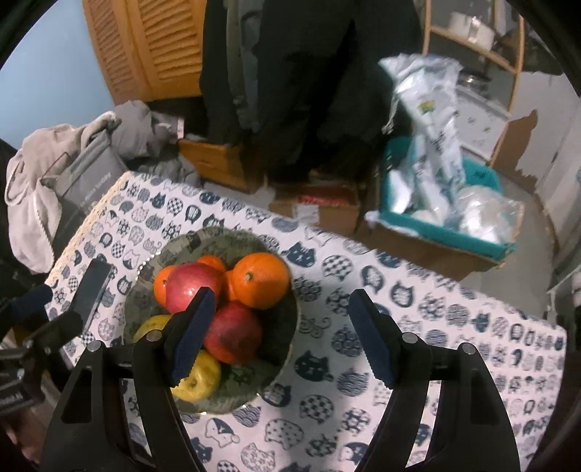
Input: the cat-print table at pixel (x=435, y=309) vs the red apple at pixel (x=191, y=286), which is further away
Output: The cat-print table.
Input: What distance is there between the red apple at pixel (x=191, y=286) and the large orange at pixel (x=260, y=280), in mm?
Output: Approx. 69 millimeters.
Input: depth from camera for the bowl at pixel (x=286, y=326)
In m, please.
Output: Approx. 0.24 meters.
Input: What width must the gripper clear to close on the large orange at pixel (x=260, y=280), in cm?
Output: Approx. 6 centimeters.
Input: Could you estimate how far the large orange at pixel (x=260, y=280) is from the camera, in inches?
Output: Approx. 9 inches.
